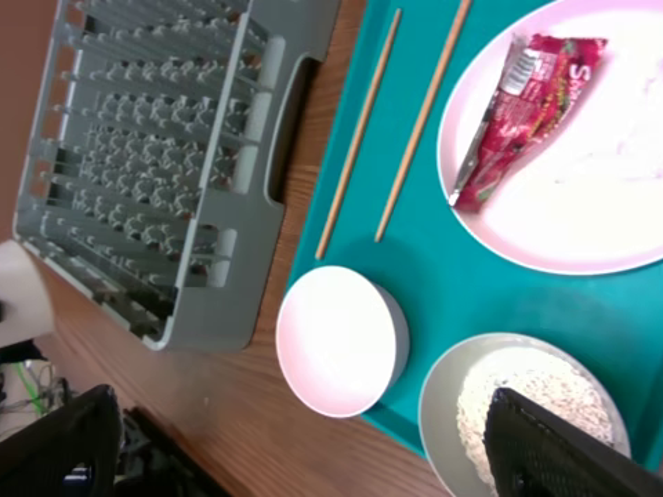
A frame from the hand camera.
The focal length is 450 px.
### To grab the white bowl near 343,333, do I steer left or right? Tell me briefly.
The white bowl near 343,333? right.

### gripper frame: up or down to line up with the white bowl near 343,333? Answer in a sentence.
The gripper should go down.

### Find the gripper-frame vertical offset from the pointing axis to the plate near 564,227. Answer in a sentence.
It's 0.040m down in the gripper's frame.

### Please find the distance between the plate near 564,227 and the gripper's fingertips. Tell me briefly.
Around 0.272m to the plate near 564,227.

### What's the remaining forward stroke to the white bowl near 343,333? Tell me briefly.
Looks like 0.248m.

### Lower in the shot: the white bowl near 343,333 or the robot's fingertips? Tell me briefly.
The robot's fingertips are lower in the shot.

